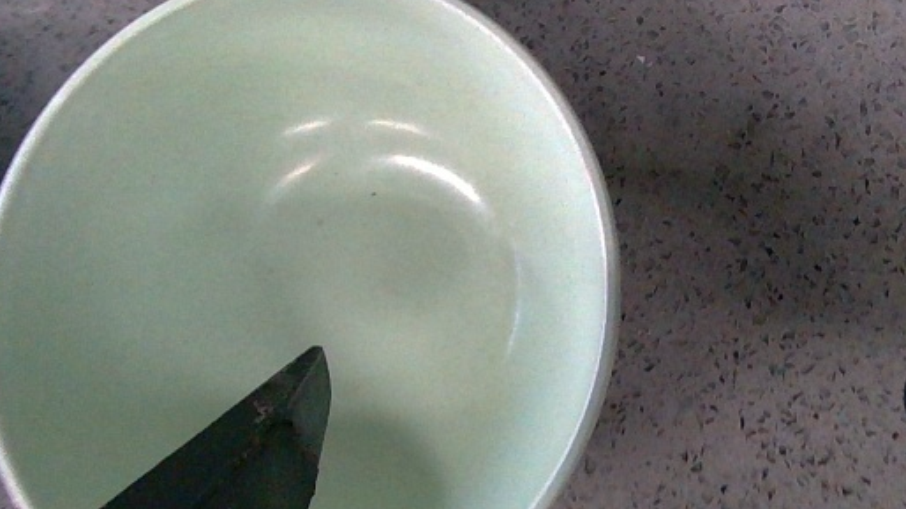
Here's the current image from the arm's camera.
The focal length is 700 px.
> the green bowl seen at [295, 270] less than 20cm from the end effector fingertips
yes
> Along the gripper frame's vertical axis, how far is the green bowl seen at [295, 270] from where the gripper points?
3.9cm down
